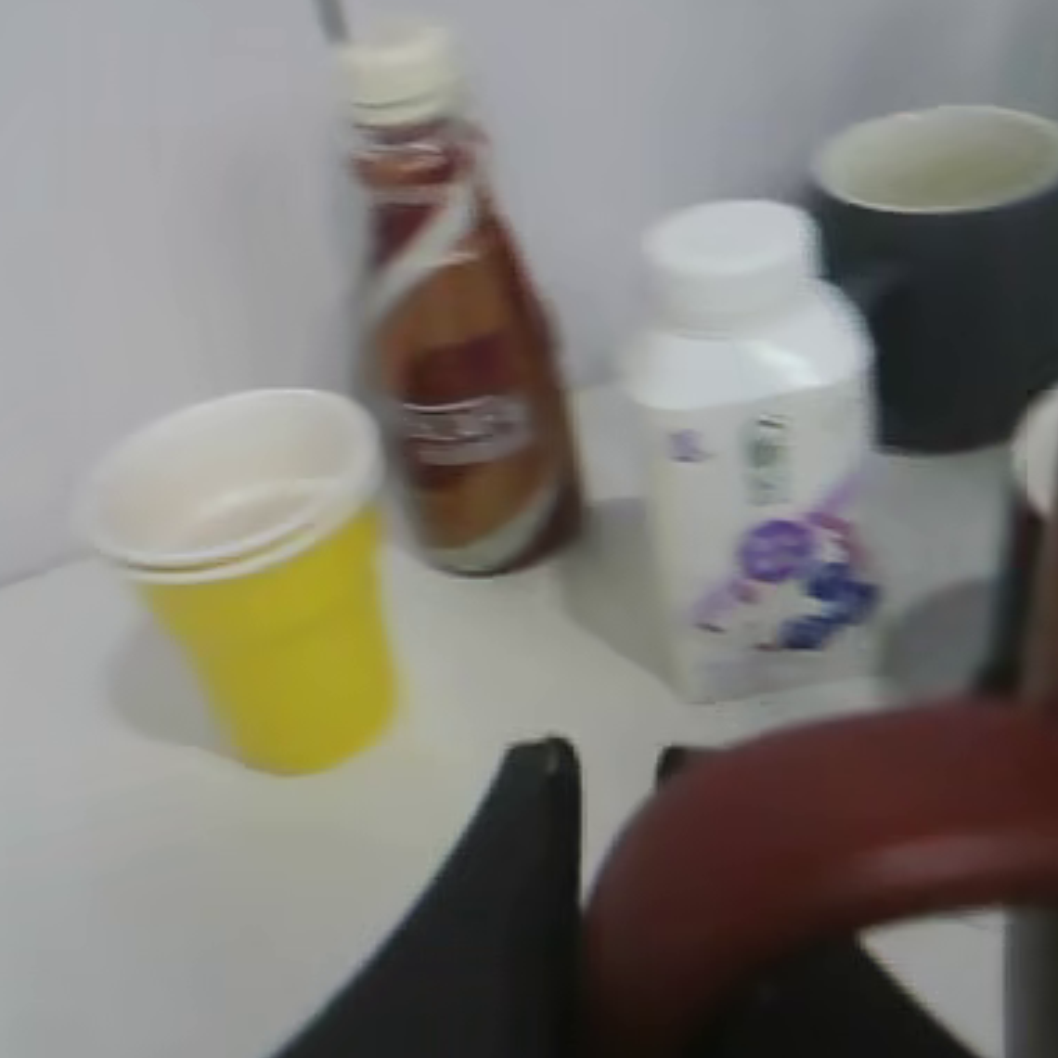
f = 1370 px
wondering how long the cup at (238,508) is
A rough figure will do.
approximately 10 centimeters
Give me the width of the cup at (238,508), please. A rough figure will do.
approximately 6 centimeters
